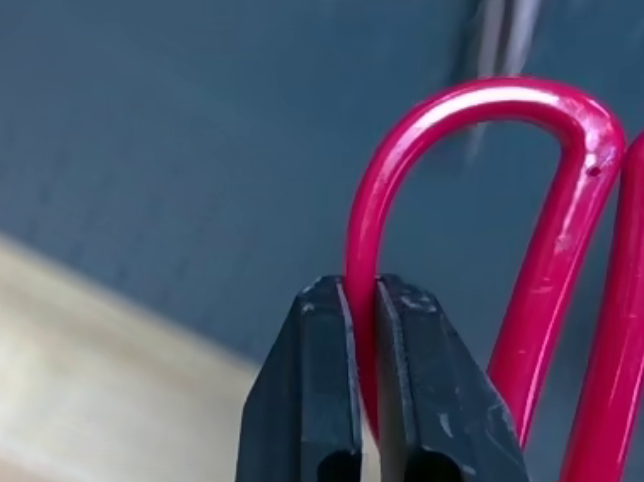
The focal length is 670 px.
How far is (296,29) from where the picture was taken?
0.828 ft

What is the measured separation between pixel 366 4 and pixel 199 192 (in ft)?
0.356

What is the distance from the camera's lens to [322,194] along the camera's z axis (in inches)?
11.38

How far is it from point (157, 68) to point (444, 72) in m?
0.112

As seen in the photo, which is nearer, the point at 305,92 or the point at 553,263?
the point at 553,263

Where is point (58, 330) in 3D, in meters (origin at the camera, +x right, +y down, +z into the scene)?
(-0.127, 0.043, 0.318)

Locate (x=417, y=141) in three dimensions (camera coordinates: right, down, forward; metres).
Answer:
(0.016, -0.017, 0.117)

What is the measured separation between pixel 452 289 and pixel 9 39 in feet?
0.708

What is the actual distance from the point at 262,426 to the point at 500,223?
222 mm

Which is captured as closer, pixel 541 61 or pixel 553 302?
pixel 553 302

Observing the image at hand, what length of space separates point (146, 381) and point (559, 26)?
0.781 feet

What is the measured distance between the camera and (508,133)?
26.5cm

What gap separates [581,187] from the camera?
114 mm

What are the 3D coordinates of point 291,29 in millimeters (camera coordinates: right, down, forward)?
(-12, -79, 253)

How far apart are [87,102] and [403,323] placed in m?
0.219

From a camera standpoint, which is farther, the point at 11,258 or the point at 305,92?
the point at 11,258

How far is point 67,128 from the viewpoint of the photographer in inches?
11.27

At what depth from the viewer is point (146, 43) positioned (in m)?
0.262

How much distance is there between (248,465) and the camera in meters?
0.078

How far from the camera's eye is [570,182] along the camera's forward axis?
0.115 m

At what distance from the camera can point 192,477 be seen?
0.300m

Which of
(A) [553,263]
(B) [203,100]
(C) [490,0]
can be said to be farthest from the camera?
(B) [203,100]

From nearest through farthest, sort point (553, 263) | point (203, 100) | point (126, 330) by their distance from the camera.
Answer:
point (553, 263) → point (203, 100) → point (126, 330)
